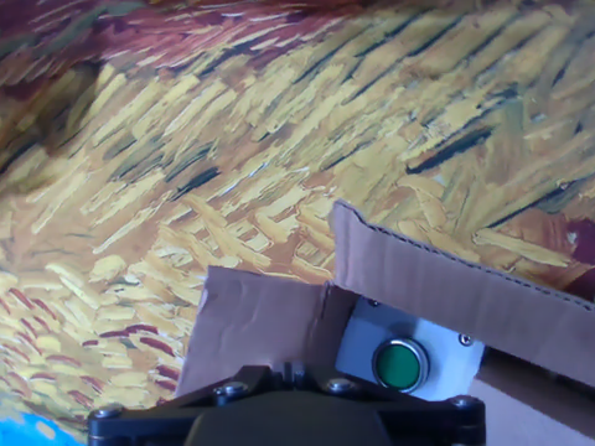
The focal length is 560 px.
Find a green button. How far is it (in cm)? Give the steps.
Pixel: (398, 367)
Endpoints: (376, 367), (420, 367)
Size in the image = 420 - 376 = 44 px
Actual size: about 2.4 cm
Depth = focal length * actual size / size in the image = 560 * 2.4 / 44 = 30.5 cm
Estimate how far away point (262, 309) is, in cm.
25.7
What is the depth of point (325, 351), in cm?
29.5
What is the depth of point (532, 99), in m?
0.362
